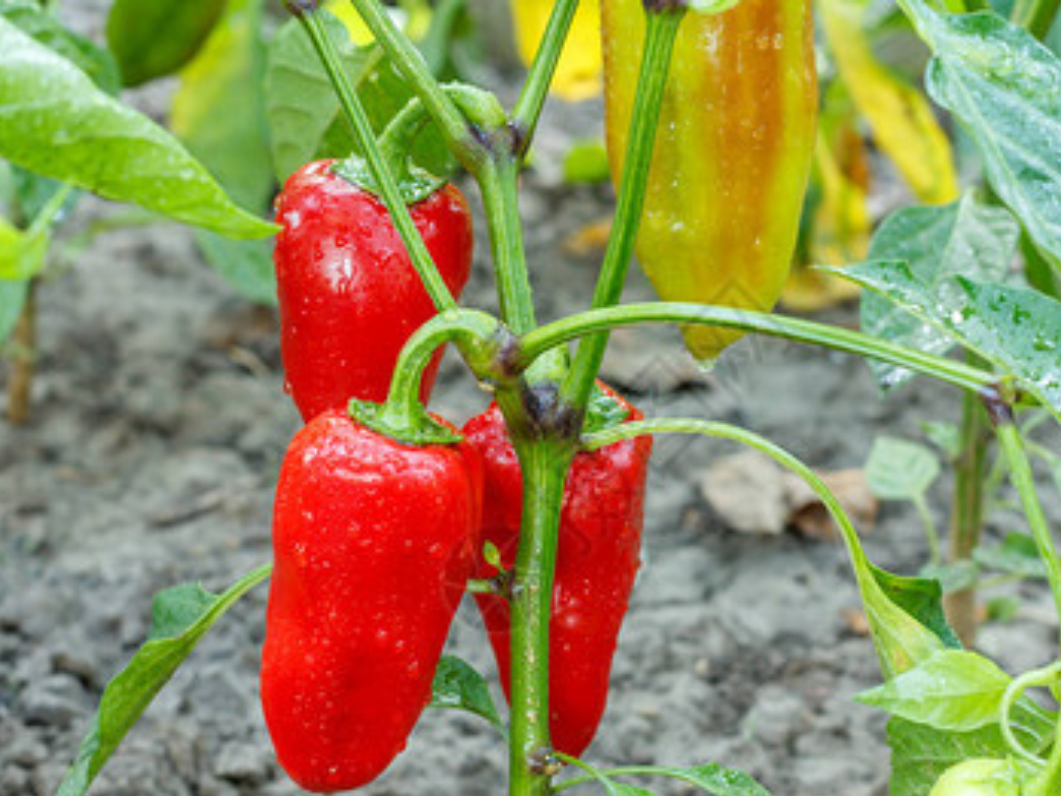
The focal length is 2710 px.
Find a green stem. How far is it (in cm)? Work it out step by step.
Location: (763, 327)
Edge pixels: (532, 333), (995, 376)
Size in the image = √((995 − 532)² + (376 − 333)²) = 465 px
Physical size ≈ 11.3 cm
Depth = focal length × physical size ÷ size in the image = 2710 × 11.3 ÷ 465 = 65.9 cm
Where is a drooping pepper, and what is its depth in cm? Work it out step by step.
Location: (361, 593)
Edge pixels: (324, 791), (391, 440)
Size in the image = √((391 − 324)² + (791 − 440)²) = 357 px
Physical size ≈ 9.4 cm
Depth = focal length × physical size ÷ size in the image = 2710 × 9.4 ÷ 357 = 71.4 cm
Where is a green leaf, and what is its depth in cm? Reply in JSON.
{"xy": [144, 681], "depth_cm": 78.7}
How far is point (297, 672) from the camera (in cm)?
72.9
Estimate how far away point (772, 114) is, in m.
0.807
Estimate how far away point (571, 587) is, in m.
0.757
